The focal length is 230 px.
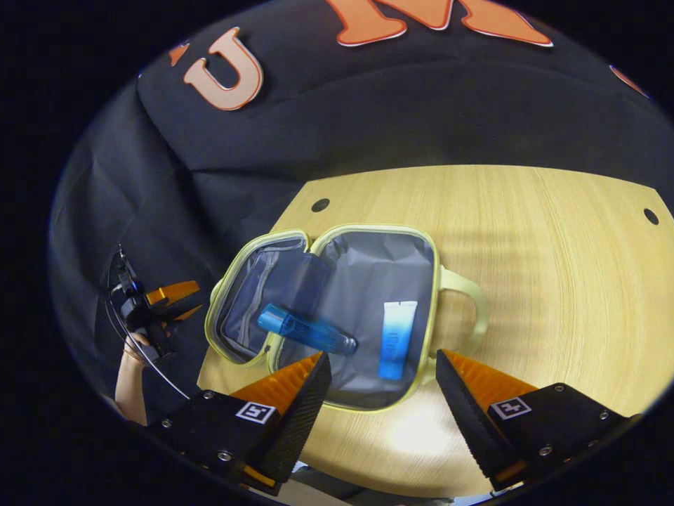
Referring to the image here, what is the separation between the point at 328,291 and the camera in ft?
1.324

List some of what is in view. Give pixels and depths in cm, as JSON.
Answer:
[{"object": "wooden table", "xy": [557, 281], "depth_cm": 21.6}, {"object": "blue-and-white tube", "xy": [394, 339], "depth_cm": 27.6}, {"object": "blue bottle", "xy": [307, 330], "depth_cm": 30.3}, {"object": "yellow-rimmed suitcase", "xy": [375, 270], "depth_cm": 38.7}]

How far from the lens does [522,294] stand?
0.793ft

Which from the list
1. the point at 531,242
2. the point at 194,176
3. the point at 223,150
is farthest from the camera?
the point at 194,176

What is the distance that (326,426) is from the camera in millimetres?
257

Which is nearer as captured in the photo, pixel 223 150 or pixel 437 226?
pixel 437 226

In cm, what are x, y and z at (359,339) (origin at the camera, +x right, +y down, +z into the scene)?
(3.1, 14.9, 32.0)

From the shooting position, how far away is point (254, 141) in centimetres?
55.0

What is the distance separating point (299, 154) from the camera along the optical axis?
0.576 meters

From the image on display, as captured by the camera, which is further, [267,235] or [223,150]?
[223,150]

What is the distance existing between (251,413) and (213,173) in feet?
2.926

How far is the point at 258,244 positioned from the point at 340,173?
333 millimetres

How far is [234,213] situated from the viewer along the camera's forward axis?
852mm

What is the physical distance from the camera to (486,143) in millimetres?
348

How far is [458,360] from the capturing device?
0.111 meters

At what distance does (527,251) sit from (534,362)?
20.6cm

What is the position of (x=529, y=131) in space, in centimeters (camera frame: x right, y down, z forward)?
(36.5, -28.8, 25.9)

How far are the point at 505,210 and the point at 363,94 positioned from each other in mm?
386
